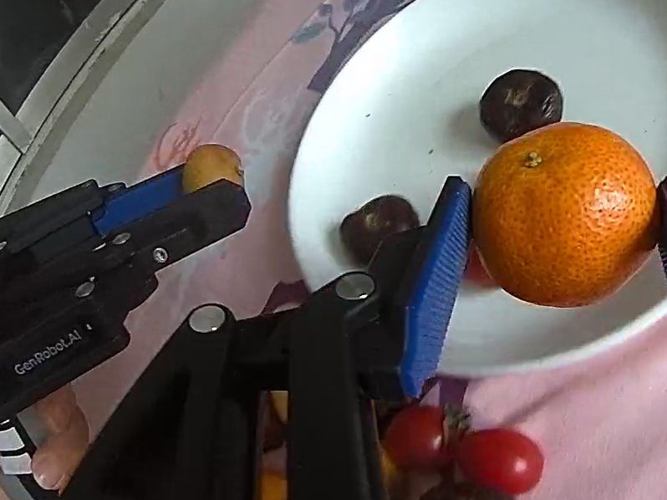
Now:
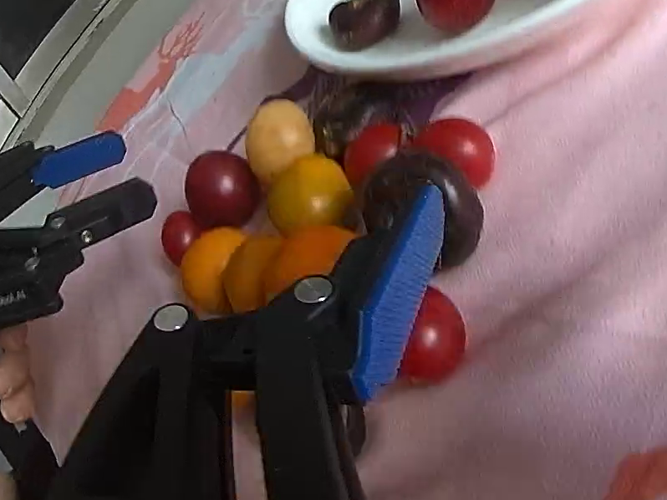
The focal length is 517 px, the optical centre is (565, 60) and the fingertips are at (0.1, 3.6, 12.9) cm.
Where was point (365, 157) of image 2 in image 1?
[410, 445]
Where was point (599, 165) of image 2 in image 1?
[650, 478]
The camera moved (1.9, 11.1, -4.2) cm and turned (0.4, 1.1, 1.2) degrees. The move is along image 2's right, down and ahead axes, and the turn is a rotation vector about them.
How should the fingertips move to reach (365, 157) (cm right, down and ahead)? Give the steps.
In image 1: (410, 445)
Lens distortion: too large to triangulate
Depth by eye ≈ 18.9 cm
Right of the camera ≈ -7.8 cm
Down from the camera ≈ 3.8 cm
From the fingertips = (right, down, depth) - fingertips = (-7.8, 3.8, 18.9) - (0.1, 3.6, 12.9) = (-7.9, 0.2, 6.0) cm
Would the fingertips close on that exact spot? no
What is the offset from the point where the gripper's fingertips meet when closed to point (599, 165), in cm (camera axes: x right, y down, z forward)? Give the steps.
In image 1: (650, 478)
Lens distortion: too large to triangulate
Depth by eye ≈ 17.9 cm
Right of the camera = (x - centre x) * depth / focal length = (599 - 565) * 17.9 / 517 = 1.2 cm
Down from the camera = (y - centre y) * depth / focal length = (165 - 60) * 17.9 / 517 = 3.6 cm
From the fingertips = (right, down, depth) - fingertips = (1.2, 3.6, 17.9) - (0.1, 3.6, 12.9) = (1.1, 0.0, 5.0) cm
Would the fingertips close on that exact spot? no
